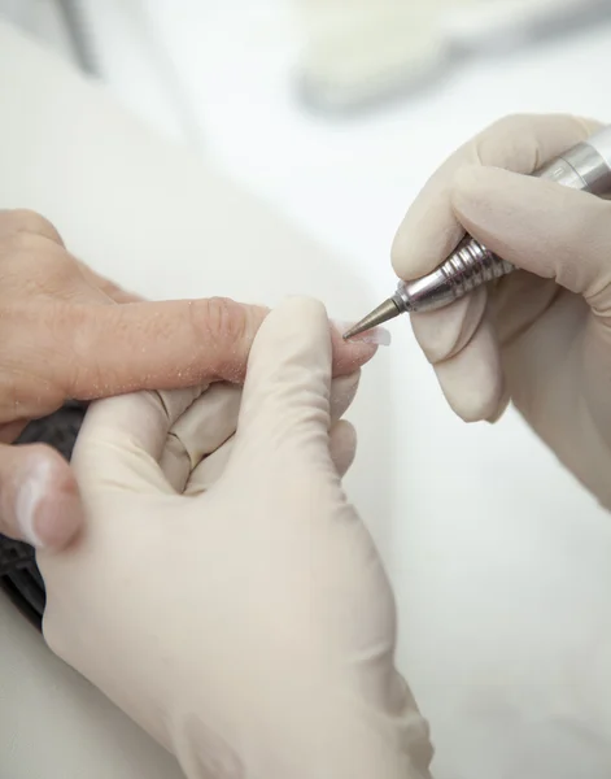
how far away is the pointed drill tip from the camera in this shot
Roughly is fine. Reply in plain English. About 27 centimeters from the camera.
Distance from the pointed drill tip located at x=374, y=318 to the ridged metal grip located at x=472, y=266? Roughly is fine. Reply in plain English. Straight line: 3 centimeters.
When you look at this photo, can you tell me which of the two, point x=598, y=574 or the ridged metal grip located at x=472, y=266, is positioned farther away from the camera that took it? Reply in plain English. My answer is point x=598, y=574.
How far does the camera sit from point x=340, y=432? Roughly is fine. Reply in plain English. 28 centimeters.
